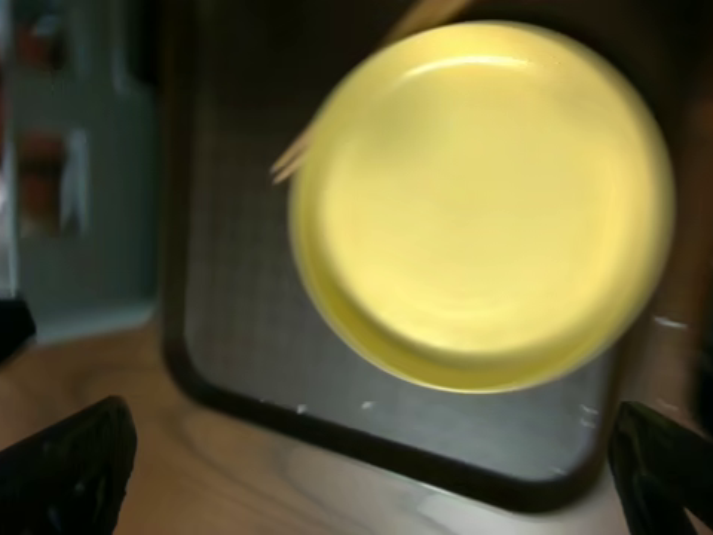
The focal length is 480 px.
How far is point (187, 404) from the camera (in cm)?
35.7
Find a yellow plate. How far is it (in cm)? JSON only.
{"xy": [483, 207], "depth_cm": 25.5}
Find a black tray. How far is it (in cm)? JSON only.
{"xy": [507, 448], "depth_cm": 26.8}
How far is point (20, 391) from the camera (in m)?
0.433
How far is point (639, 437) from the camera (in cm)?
8.5
